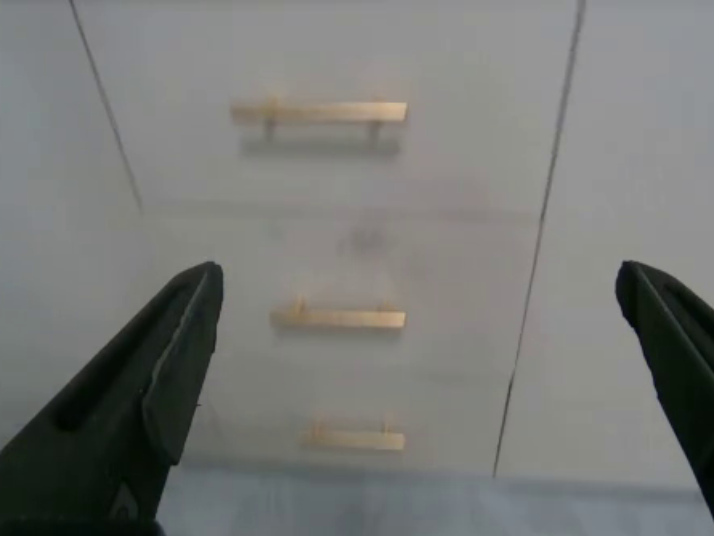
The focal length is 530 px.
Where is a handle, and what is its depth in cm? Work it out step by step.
Location: (384, 318)
Opposite edges: (272, 312), (405, 316)
Apparent size = √((405 − 272)² + (316 − 312)²) = 133 px
Real size ≈ 15.6 cm
Depth = focal length × real size / apparent size = 530 × 15.6 / 133 = 62.2 cm
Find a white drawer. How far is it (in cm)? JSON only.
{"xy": [462, 58], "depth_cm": 41.8}
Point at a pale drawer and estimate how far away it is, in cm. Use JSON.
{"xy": [438, 267], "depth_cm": 55.5}
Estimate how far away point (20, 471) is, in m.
0.069
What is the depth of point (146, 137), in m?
0.487
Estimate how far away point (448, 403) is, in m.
0.697
